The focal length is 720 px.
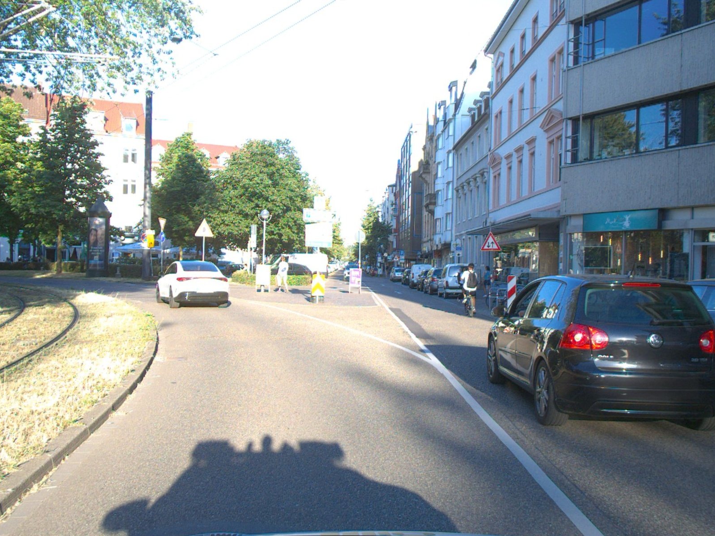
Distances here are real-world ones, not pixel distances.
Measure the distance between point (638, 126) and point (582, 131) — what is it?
11.1 ft

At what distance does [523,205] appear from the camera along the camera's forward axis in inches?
1566

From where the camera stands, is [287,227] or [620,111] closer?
[620,111]

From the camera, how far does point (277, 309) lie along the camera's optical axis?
77.1 ft

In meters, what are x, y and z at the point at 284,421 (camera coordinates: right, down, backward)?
(-0.72, 1.46, -7.17)

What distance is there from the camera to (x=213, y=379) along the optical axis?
9.68m

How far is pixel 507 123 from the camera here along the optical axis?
44024mm

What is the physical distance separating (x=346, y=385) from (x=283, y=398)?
129 cm

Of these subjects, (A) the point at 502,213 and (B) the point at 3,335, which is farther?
(A) the point at 502,213

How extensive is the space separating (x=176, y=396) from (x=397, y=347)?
594 centimetres

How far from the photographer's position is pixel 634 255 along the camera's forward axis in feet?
102

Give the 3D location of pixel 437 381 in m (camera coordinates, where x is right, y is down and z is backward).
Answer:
(1.07, 1.45, -9.69)

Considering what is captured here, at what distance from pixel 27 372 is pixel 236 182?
40.8m

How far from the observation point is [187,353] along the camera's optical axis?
12.2 meters

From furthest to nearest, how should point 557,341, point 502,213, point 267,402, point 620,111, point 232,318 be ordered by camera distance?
1. point 502,213
2. point 620,111
3. point 232,318
4. point 267,402
5. point 557,341

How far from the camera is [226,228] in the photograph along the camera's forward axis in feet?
159

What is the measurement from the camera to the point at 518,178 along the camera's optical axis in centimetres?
4122

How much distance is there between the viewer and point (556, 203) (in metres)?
33.3

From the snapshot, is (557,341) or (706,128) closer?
(557,341)

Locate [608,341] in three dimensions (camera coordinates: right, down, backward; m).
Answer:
(2.26, 0.63, -6.56)

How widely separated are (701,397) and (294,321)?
13.7 metres

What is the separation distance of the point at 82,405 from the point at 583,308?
5.00 meters

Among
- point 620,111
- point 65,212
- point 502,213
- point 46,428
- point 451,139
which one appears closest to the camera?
point 46,428
